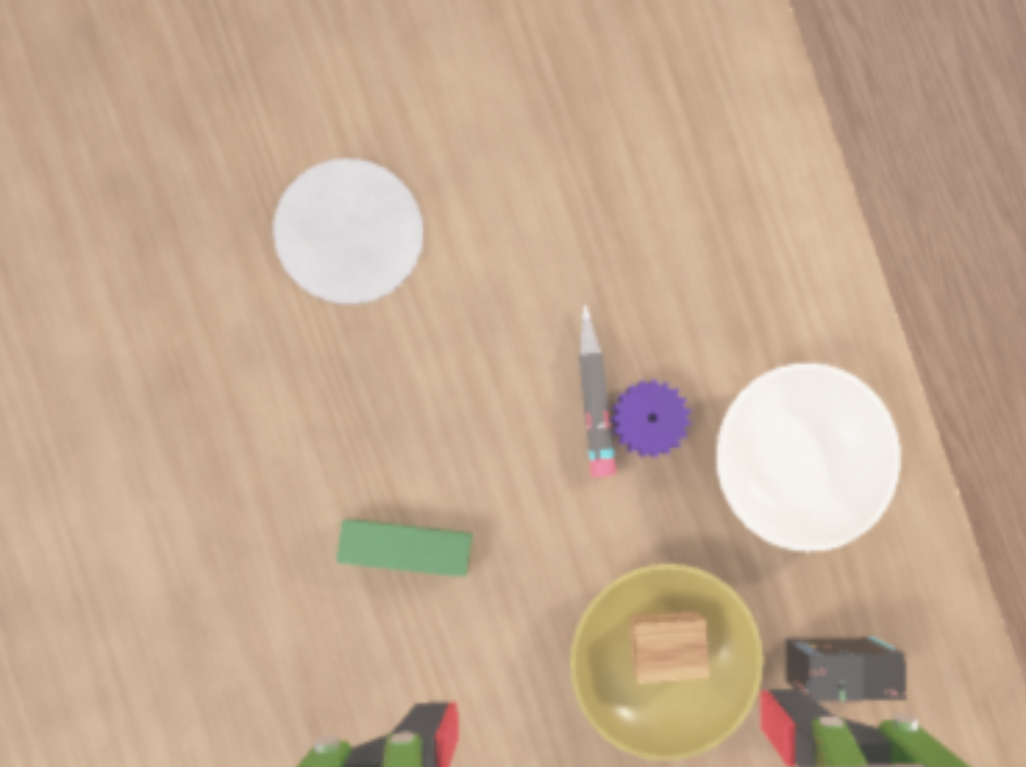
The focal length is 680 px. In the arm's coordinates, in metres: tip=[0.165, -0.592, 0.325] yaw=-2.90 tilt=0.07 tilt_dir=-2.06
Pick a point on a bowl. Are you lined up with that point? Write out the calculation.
Bowl: at (665, 707)
Going straight down, the gripper lands at: (560, 558)
Error right in the picture ≈ 0.067 m
Error up in the picture ≈ -0.099 m
Picture right, in the arm's axes = (cos(yaw), sin(yaw)) = (cos(-2.90), sin(-2.90)) = (-0.971, -0.239)
Picture up, in the arm's axes = (-sin(yaw), cos(yaw)) = (0.239, -0.971)
Move = error right * picture right + error up * picture up = 0.067 * (-0.971, -0.239) + (-0.099) * (0.239, -0.971) = (-0.089, 0.080) m
Target = tip + move = (0.165, -0.592) + (-0.089, 0.080) = (0.076, -0.512) m
Length of the move = sqrt((-0.089)^2 + 0.080^2) = 0.120 m
Lined up (within 0.02 m)? 0.120 >= 0.02, so no
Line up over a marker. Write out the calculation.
Marker: at (596, 401)
Going straight down, the gripper lands at: (560, 558)
Error right in the picture ≈ 0.025 m
Error up in the picture ≈ 0.103 m
Picture right, in the arm's axes = (cos(yaw), sin(yaw)) = (cos(-2.90), sin(-2.90)) = (-0.971, -0.239)
Picture up, in the arm's axes = (-sin(yaw), cos(yaw)) = (0.239, -0.971)
Move = error right * picture right + error up * picture up = 0.025 * (-0.971, -0.239) + 0.103 * (0.239, -0.971) = (0.000, -0.106) m
Target = tip + move = (0.165, -0.592) + (0.000, -0.106) = (0.165, -0.698) m
Length of the move = sqrt(0.000^2 + (-0.106)^2) = 0.106 m
Lined up before moving (within 0.02 m)? 0.106 >= 0.02, so no
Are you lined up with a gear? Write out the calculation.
Gear: at (663, 415)
Going straight down, the gripper lands at: (560, 558)
Error right in the picture ≈ 0.069 m
Error up in the picture ≈ 0.093 m
Picture right, in the arm's axes = (cos(yaw), sin(yaw)) = (cos(-2.90), sin(-2.90)) = (-0.971, -0.239)
Picture up, in the arm's axes = (-sin(yaw), cos(yaw)) = (0.239, -0.971)
Move = error right * picture right + error up * picture up = 0.069 * (-0.971, -0.239) + 0.093 * (0.239, -0.971) = (-0.045, -0.107) m
Target = tip + move = (0.165, -0.592) + (-0.045, -0.107) = (0.120, -0.699) m
Length of the move = sqrt((-0.045)^2 + (-0.107)^2) = 0.116 m
Lined up (within 0.02 m)? 0.116 >= 0.02, so no
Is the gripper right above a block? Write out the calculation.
Block: at (668, 646)
Going straight down, the gripper lands at: (560, 558)
Error right in the picture ≈ 0.065 m
Error up in the picture ≈ -0.052 m
Picture right, in the arm's axes = (cos(yaw), sin(yaw)) = (cos(-2.90), sin(-2.90)) = (-0.971, -0.239)
Picture up, in the arm's axes = (-sin(yaw), cos(yaw)) = (0.239, -0.971)
Move = error right * picture right + error up * picture up = 0.065 * (-0.971, -0.239) + (-0.052) * (0.239, -0.971) = (-0.076, 0.035) m
Target = tip + move = (0.165, -0.592) + (-0.076, 0.035) = (0.089, -0.557) m
Length of the move = sqrt((-0.076)^2 + 0.035^2) = 0.084 m
Lined up (within 0.02 m)? 0.084 >= 0.02, so no
